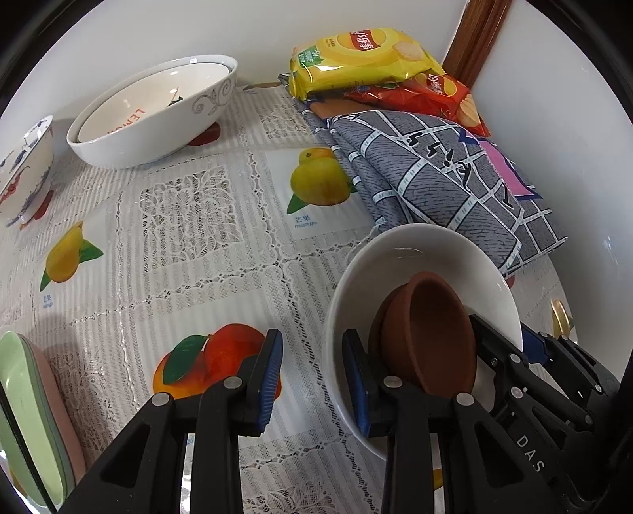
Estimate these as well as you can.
From this vantage point, how far off is the spot at pixel (457,384)? Roughly is fine.

11 cm

From this vantage point, how far off is the spot at pixel (353,362)? Roughly is fine.

9 cm

From this vantage point, how far off is the spot at pixel (372,155)? Roughly is fine.

16 cm

From this vantage point, how far off is the spot at pixel (283,96)? Roughly is fine.

26 cm

From this vantage point, how far off is the spot at pixel (179,247)? Roughly is fine.

16 cm

From this vantage point, how far off is the spot at pixel (119,173)? Roughly is fine.

18 cm

Say how far the spot at pixel (123,341) is from the spot at pixel (179,247). Roughly is fine.

8 cm

